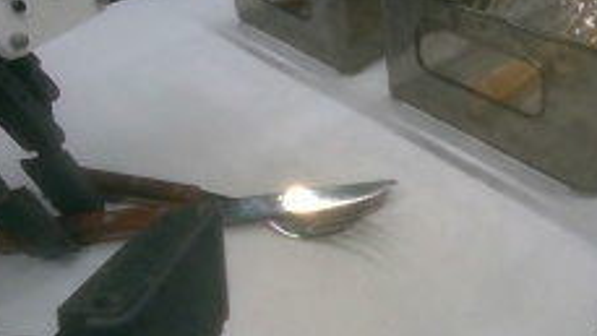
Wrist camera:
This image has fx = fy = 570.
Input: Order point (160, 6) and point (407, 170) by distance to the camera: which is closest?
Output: Point (407, 170), it seems.
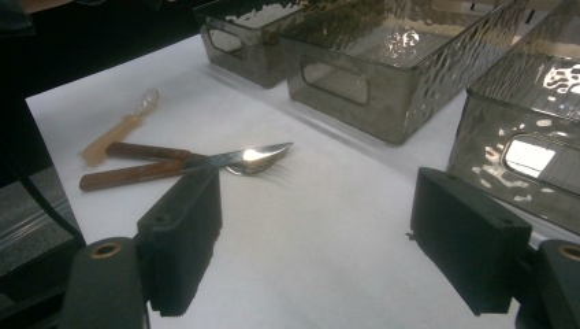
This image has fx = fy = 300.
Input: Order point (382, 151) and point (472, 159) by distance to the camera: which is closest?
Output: Point (472, 159), it seems.
